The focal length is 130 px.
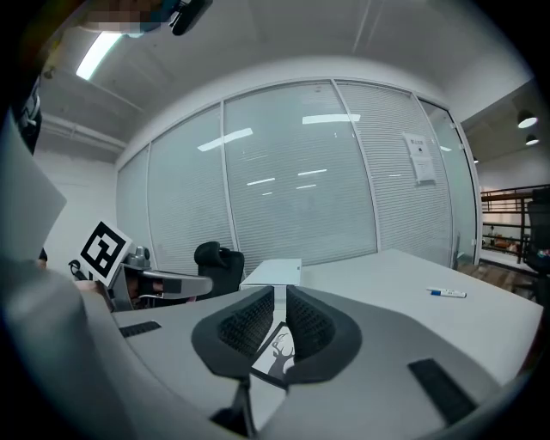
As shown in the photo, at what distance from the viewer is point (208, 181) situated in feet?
3.451

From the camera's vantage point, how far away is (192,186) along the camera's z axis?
107.6 centimetres

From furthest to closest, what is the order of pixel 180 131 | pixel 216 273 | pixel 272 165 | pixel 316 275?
1. pixel 180 131
2. pixel 272 165
3. pixel 216 273
4. pixel 316 275

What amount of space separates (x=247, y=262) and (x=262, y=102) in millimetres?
1463

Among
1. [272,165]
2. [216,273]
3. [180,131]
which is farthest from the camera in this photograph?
[180,131]

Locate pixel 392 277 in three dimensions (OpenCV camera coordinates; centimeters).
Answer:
(58.0, 28.5, 50.1)

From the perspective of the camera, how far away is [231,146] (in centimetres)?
101.9

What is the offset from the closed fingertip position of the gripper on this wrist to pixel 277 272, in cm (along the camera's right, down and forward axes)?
(0.6, 19.5, 48.9)

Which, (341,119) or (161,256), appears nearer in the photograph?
(341,119)

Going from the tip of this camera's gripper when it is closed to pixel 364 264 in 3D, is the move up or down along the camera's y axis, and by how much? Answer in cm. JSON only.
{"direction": "down", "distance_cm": 23.4}

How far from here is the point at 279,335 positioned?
337 millimetres

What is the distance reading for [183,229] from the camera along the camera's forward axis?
1.100m

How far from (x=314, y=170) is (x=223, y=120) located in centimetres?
99.2

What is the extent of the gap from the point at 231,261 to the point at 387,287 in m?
0.893

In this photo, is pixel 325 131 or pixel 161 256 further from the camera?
pixel 161 256

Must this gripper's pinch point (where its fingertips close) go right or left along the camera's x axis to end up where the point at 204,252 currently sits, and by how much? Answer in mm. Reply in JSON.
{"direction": "left", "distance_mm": 518}

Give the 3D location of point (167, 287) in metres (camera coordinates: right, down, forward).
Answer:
(-0.141, 0.085, 0.126)

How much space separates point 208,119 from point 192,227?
3.657 ft

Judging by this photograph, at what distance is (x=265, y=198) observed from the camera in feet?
3.249

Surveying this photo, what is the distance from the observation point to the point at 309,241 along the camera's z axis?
0.955m

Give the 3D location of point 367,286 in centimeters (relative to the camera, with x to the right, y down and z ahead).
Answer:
(42.2, 30.9, 50.2)

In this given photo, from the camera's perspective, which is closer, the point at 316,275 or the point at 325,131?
the point at 316,275

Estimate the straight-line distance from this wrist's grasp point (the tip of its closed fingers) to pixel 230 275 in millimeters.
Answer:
830

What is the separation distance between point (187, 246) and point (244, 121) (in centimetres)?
128.2

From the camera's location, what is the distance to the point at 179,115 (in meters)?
1.102

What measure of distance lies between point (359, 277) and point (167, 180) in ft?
6.101

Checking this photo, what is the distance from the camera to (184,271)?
3.640 ft
